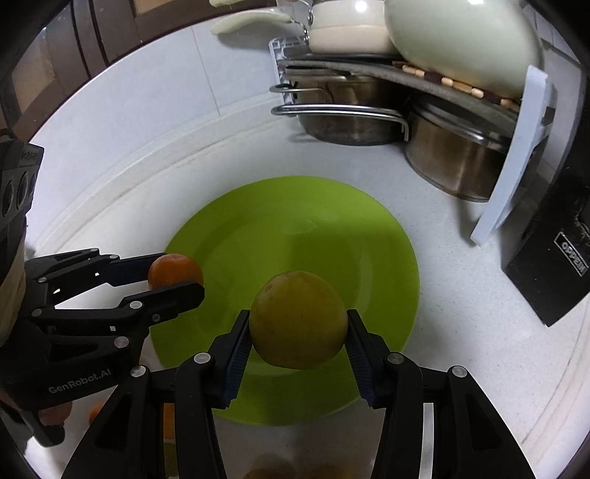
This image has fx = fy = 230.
The nearer to the camera, of pixel x=287, y=406 and pixel x=457, y=143, is pixel x=287, y=406.
The nearer to the camera, of pixel x=209, y=319 and pixel x=356, y=338, is pixel x=356, y=338.
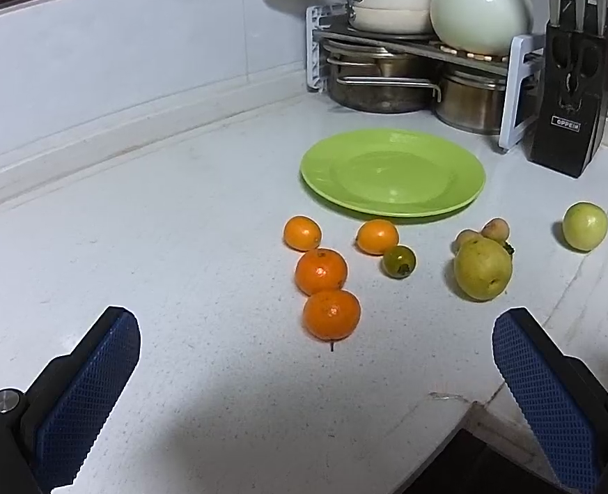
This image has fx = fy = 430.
The nearer to the camera, of pixel x=248, y=174 and pixel x=379, y=354, is pixel x=379, y=354.
The nearer to the camera, of pixel x=126, y=476 and pixel x=300, y=202, is pixel x=126, y=476.
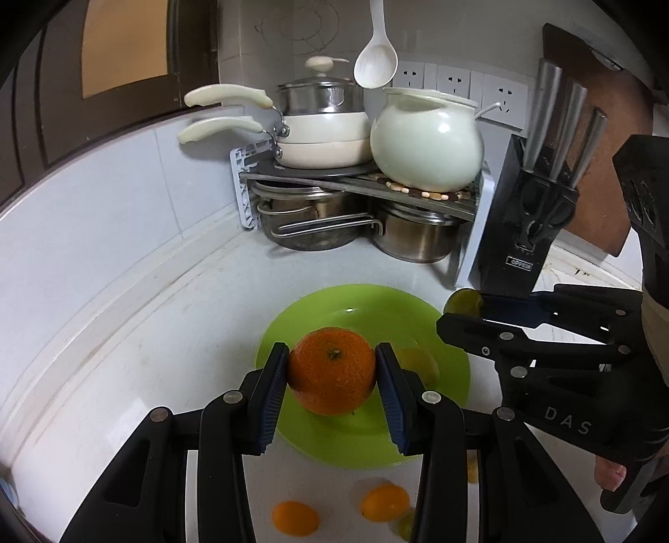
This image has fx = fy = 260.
The nearer to the camera, of pixel x=265, y=163 and pixel x=136, y=343, is pixel x=136, y=343.
The nearer to the camera, of pixel x=335, y=278 and pixel x=338, y=468, is pixel x=338, y=468.
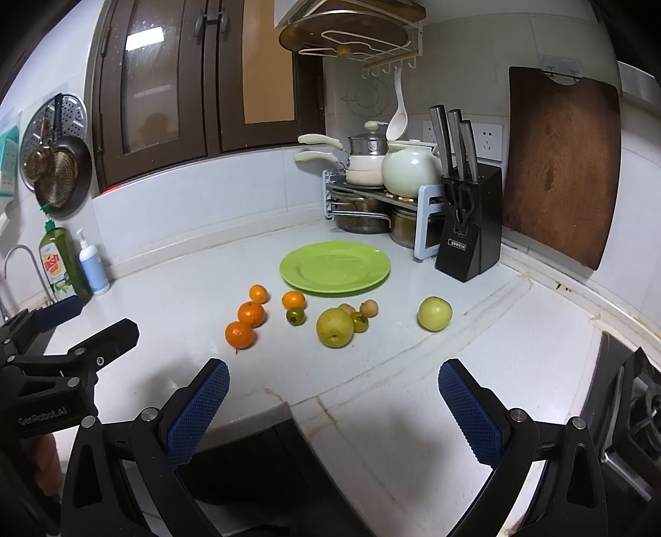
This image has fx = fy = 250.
The nearer to the camera, of pixel x=330, y=85 and pixel x=433, y=252, is pixel x=433, y=252.
The nearer to the camera, of pixel x=178, y=164 and pixel x=347, y=322, is pixel x=347, y=322.
